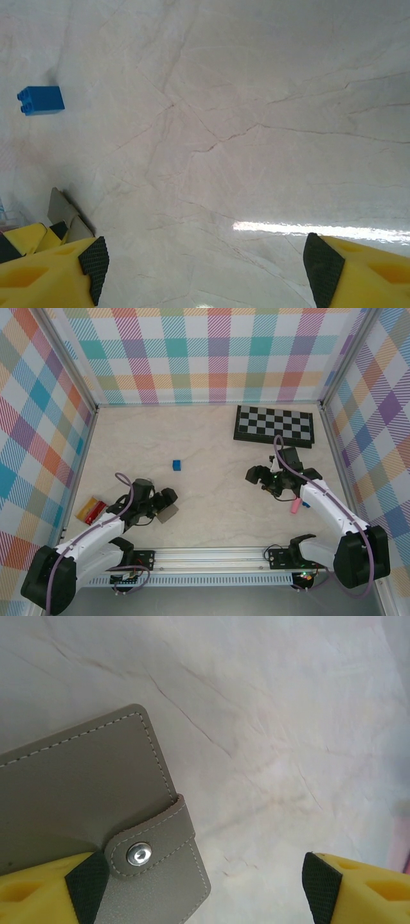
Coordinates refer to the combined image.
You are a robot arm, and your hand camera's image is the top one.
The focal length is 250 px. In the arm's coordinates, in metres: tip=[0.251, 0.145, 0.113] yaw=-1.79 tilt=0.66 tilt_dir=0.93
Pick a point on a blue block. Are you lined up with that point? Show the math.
Blue block: pixel (42, 101)
Going straight down, the gripper lands at: (291, 178)
Offset right in the image ≈ -0.311 m
Offset up in the image ≈ 0.060 m
Image right, in the arm's axes = (cos(yaw), sin(yaw)) = (cos(-1.79), sin(-1.79)) = (-0.217, -0.976)
Image up, in the arm's axes = (-sin(yaw), cos(yaw)) = (0.976, -0.217)
Move = offset right × image right + offset up × image up = -0.311 × (-0.217, -0.976) + 0.060 × (0.976, -0.217) = (0.126, 0.291) m
New position = tip + move = (0.251, 0.145) + (0.126, 0.291) = (0.377, 0.436) m
Distance to move = √(0.126² + 0.291²) = 0.317 m
Lined up (within 0.02 m)? 0.317 ≥ 0.02, so no
